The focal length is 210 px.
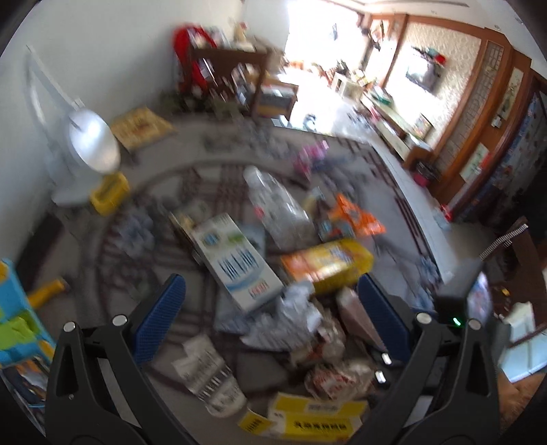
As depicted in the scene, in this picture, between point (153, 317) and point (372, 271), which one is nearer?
point (153, 317)

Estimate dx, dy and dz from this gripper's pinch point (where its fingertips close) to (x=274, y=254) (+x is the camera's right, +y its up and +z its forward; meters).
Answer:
(0.004, -0.026, 0.189)

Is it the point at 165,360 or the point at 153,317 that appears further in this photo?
the point at 165,360

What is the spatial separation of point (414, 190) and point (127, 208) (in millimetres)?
2547

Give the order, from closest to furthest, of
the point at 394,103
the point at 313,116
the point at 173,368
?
the point at 173,368 → the point at 313,116 → the point at 394,103

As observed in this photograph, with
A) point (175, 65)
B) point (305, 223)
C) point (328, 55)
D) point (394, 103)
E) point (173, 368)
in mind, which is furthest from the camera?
point (328, 55)

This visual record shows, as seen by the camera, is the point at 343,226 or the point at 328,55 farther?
the point at 328,55

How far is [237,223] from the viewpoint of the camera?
34.6 cm

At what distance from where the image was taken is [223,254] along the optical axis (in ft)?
0.726

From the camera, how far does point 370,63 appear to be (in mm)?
3341

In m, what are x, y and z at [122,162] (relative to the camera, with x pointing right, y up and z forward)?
(-0.350, 0.122, 0.390)

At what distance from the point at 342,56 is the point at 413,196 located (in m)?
4.083

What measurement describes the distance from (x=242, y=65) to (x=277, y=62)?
258.9 centimetres

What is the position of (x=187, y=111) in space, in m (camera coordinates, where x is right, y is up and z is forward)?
(-0.314, 0.387, 0.672)

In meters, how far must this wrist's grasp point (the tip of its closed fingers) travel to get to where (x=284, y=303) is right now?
0.092

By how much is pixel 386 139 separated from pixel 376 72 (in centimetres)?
196.7

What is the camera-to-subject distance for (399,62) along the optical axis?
8.266 feet

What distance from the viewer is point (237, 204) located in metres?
0.371

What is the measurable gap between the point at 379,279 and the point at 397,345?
0.972ft

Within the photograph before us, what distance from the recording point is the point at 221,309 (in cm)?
21.7

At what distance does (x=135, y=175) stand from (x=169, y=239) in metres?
0.191

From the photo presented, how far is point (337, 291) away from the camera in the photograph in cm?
29.5

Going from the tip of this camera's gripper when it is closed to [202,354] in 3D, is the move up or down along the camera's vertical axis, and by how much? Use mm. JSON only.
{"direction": "down", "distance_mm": 108}

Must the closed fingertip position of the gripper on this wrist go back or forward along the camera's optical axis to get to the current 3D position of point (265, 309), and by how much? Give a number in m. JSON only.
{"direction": "forward", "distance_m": 0.090}

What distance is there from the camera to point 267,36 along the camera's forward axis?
2503 mm

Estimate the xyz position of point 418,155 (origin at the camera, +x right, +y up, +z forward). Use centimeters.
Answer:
(187.0, 75.2, 213.0)

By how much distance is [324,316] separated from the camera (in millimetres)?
220
